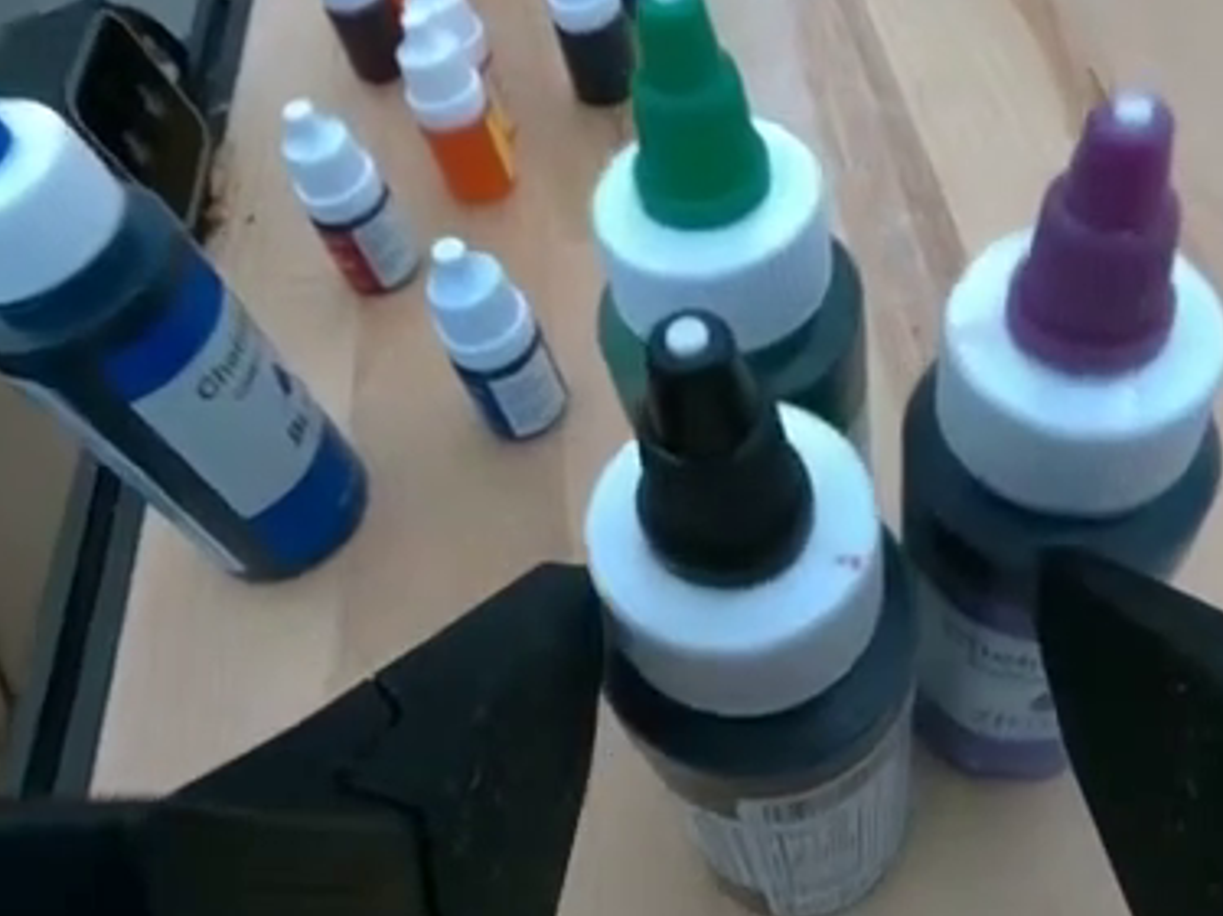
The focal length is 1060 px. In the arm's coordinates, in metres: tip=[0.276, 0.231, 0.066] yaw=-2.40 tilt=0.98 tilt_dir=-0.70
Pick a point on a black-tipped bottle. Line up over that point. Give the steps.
Black-tipped bottle: at (738, 614)
Spot straight below the gripper: (825, 588)
Gap right in the picture ≈ -0.007 m
Gap up in the picture ≈ -0.009 m
Picture right, in the arm's axes = (cos(yaw), sin(yaw)) = (cos(-2.40), sin(-2.40)) = (-0.737, -0.675)
Picture up, in the arm's axes = (-sin(yaw), cos(yaw)) = (0.675, -0.737)
Move = gap right × picture right + gap up × picture up = -0.007 × (-0.737, -0.675) + (-0.009) × (0.675, -0.737) = (-0.001, 0.011) m
New position = tip + move = (0.276, 0.231) + (-0.001, 0.011) = (0.275, 0.242) m
Length of the move = √((-0.001)² + 0.011²) = 0.011 m
Lined up to begin with (within 0.02 m)? 0.011 < 0.02, so yes
